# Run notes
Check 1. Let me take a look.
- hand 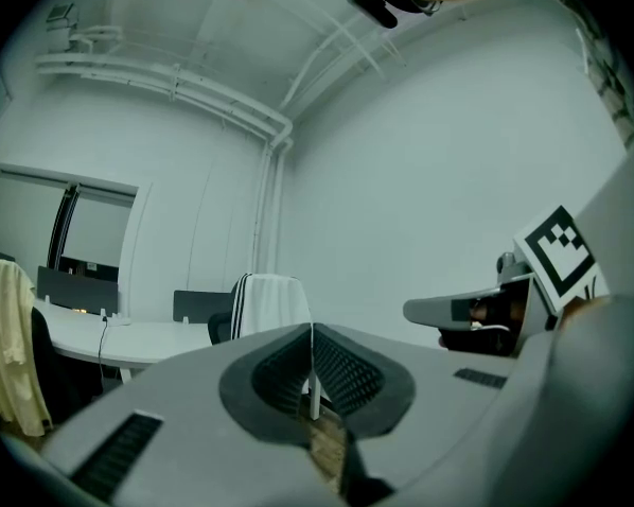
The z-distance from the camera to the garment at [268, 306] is 0.62 m.
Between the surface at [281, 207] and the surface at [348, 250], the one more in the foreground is the surface at [348, 250].
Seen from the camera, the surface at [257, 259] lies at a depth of 1.54 m.
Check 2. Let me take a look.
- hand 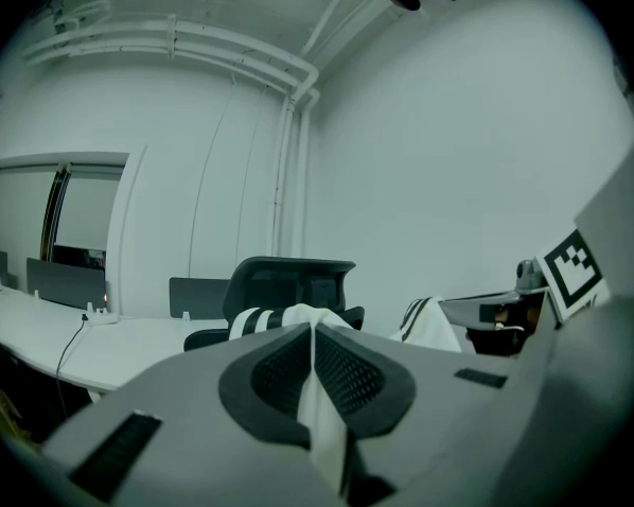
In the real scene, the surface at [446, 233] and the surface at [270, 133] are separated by 1.51 m, point to point.
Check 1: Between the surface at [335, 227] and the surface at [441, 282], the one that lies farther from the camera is the surface at [335, 227].
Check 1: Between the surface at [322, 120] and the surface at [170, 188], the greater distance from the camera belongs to the surface at [322, 120].
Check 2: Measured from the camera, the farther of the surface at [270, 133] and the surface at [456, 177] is the surface at [270, 133].
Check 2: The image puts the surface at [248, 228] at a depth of 1.08 m.
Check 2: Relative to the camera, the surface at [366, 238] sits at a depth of 1.03 m.
